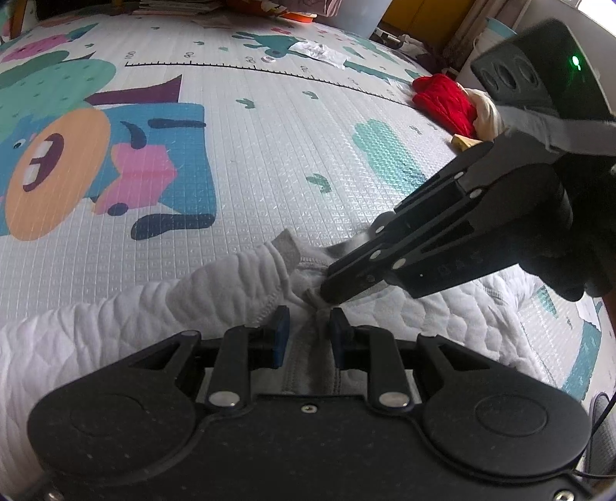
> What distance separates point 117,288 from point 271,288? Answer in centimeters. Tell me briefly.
In the real scene, point 117,288 and point 271,288 are separated by 9.7 cm, point to point.
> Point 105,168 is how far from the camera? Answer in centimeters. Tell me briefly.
From the viewpoint of this photo, point 105,168 is 19.0 cm away.
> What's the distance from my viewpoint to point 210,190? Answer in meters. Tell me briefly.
From the lens, point 210,190 is about 0.215 m away.
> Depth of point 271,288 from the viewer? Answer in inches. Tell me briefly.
Looking through the camera, point 271,288 is about 6.4 in away.
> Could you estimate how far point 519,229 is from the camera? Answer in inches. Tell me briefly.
Point 519,229 sits 3.4 in from the camera.
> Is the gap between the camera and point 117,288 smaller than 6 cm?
Nope.
